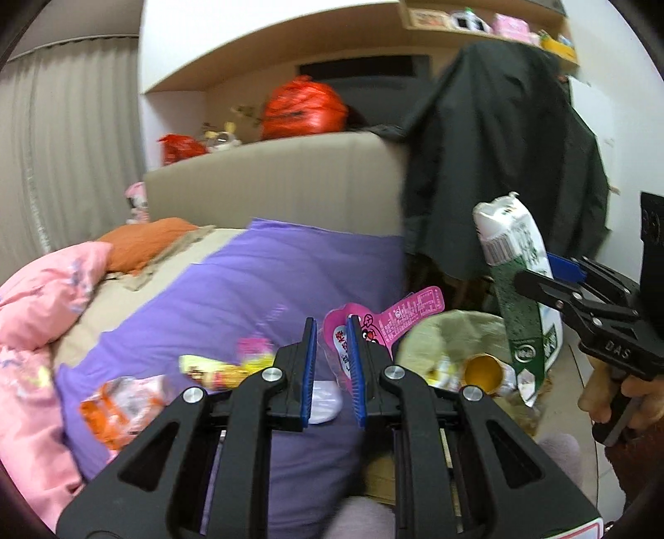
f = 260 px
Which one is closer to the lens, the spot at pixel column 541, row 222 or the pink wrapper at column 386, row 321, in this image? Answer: pink wrapper at column 386, row 321
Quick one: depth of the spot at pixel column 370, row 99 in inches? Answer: 43.9
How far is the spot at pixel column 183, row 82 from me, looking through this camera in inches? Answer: 43.2
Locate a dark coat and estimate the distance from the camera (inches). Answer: column 498, row 153, 18.1 inches
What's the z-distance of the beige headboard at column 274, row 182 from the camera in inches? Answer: 35.4
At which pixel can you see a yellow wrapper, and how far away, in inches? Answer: column 208, row 369, 13.7 inches
